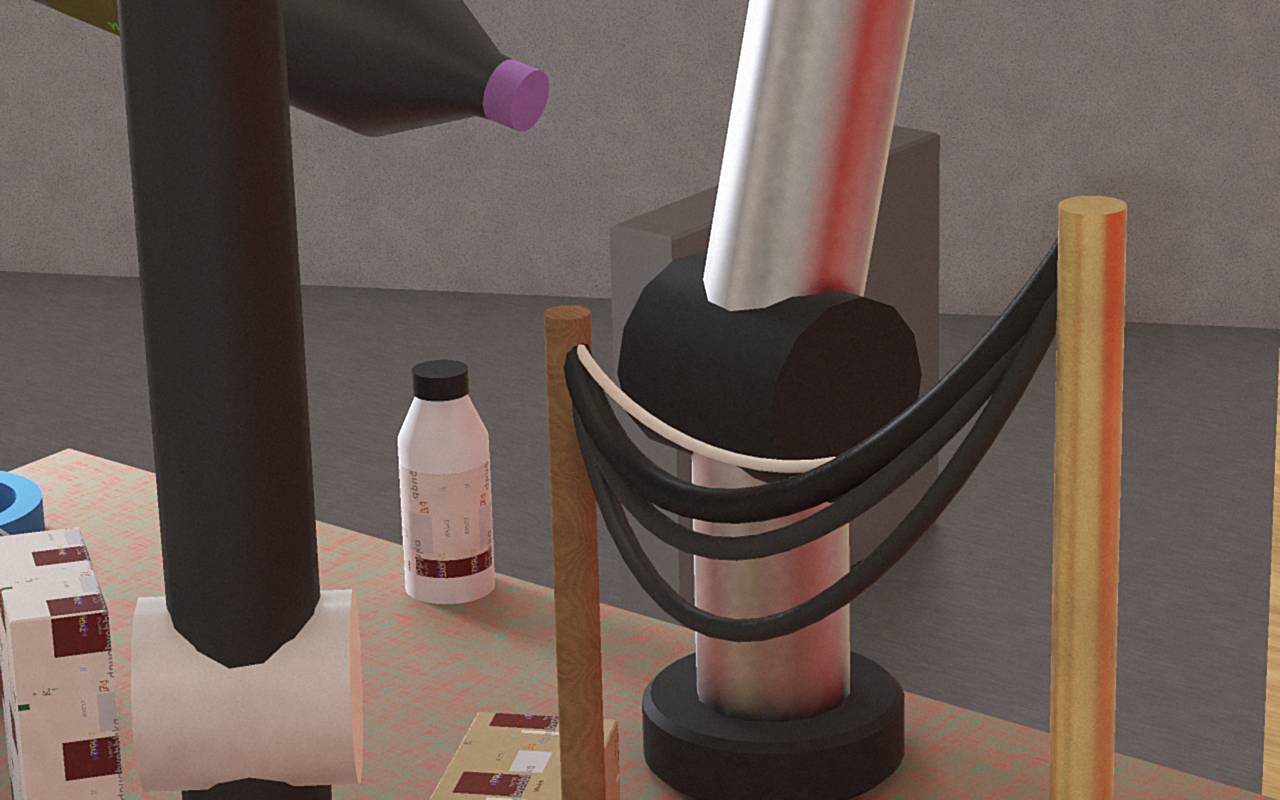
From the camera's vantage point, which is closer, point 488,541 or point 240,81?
point 240,81

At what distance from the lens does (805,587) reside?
1565 millimetres

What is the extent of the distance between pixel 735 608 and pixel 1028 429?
3.146 m

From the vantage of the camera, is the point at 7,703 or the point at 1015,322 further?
the point at 7,703

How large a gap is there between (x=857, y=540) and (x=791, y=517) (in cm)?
268.2

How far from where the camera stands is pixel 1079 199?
100.7cm

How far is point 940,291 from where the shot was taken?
5.157 meters

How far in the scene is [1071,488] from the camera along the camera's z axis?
102.2cm

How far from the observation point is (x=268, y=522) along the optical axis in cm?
133.2

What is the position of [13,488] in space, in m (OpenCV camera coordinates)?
(-0.356, 0.050, 1.930)

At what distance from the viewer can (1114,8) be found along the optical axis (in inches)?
195.01

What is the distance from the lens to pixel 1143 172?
5.025 meters

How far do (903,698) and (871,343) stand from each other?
7.41 inches

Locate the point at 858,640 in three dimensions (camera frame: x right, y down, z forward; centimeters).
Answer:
(25.8, 28.4, 401.5)

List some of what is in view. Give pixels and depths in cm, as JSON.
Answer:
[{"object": "bottle", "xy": [445, 489], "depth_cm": 179.5}]

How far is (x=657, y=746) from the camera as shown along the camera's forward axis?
5.242 feet

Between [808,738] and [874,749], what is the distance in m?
0.036

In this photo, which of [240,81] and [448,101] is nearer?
[240,81]
